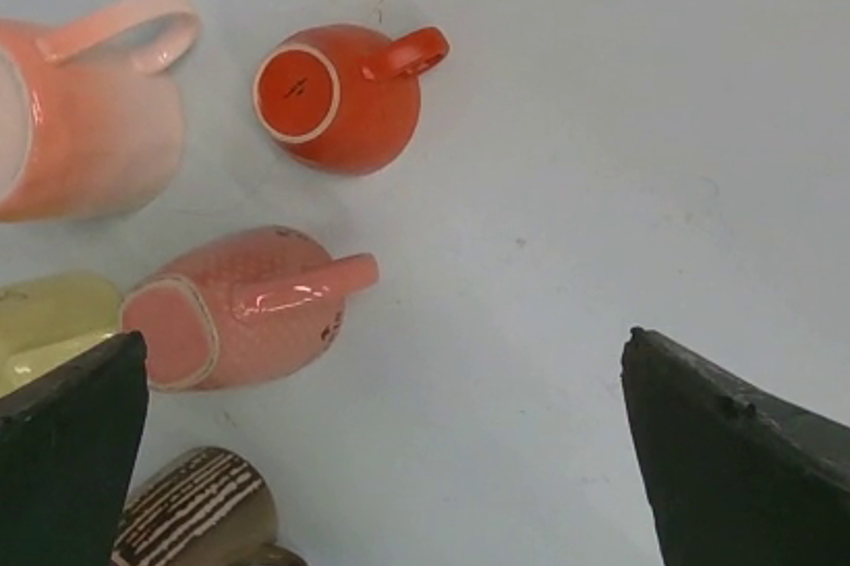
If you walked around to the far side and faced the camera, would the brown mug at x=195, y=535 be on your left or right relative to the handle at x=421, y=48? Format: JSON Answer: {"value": "right"}
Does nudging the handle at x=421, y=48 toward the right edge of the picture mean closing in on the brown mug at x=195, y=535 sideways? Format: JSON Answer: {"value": "no"}
